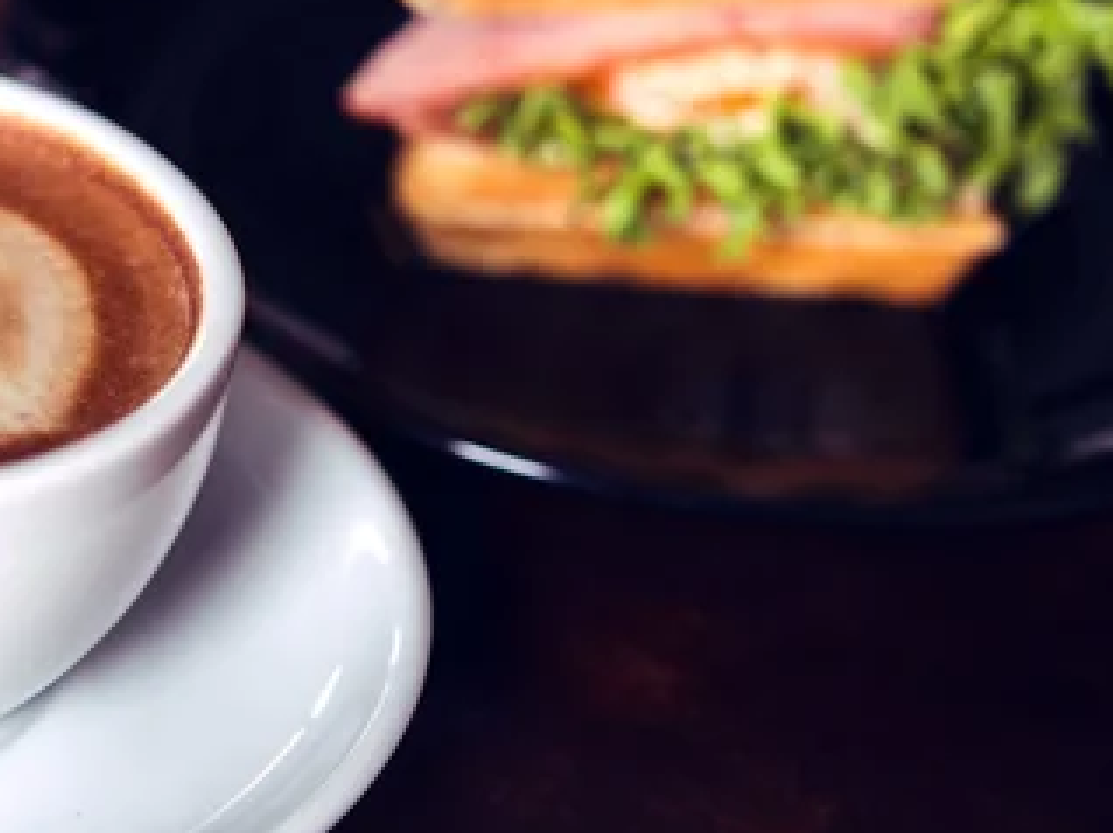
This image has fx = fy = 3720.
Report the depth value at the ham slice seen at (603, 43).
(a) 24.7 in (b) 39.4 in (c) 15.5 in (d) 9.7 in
(a) 24.7 in
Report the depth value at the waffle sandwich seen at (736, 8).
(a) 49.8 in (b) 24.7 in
(b) 24.7 in
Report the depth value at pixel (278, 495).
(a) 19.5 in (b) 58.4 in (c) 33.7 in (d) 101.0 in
(a) 19.5 in
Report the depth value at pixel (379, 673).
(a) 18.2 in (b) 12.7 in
(a) 18.2 in
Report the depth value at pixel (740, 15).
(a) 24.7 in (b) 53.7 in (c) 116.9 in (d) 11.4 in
(a) 24.7 in
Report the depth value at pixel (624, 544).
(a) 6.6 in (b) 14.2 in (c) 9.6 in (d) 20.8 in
(d) 20.8 in
